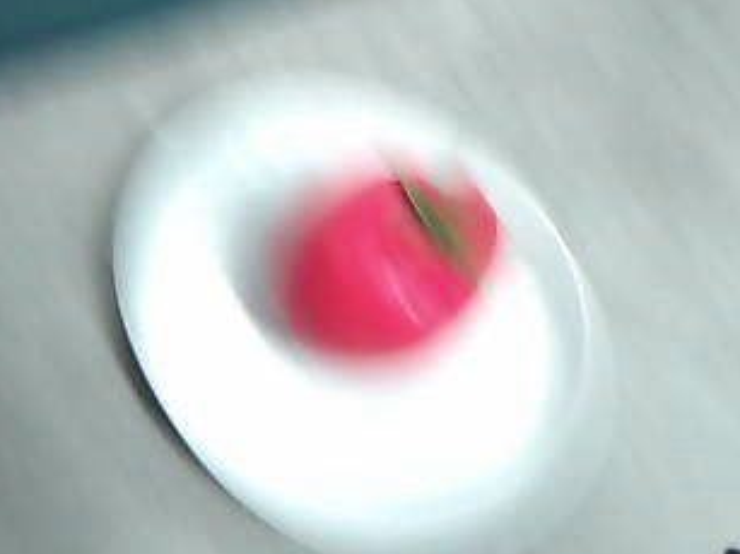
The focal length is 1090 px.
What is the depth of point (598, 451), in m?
0.431
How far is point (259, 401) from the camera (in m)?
0.380
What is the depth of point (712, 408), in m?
0.464
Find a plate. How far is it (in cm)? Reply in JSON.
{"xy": [437, 456], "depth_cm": 39.8}
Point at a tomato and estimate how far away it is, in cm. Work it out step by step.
Location: (384, 261)
Edges: (280, 263), (490, 263)
Size in pixels = 490 - 280 = 210 px
True size ≈ 7.2 cm
Distance from the camera = focal length × true size / size in pixels = 1090 × 7.2 / 210 = 37.4 cm
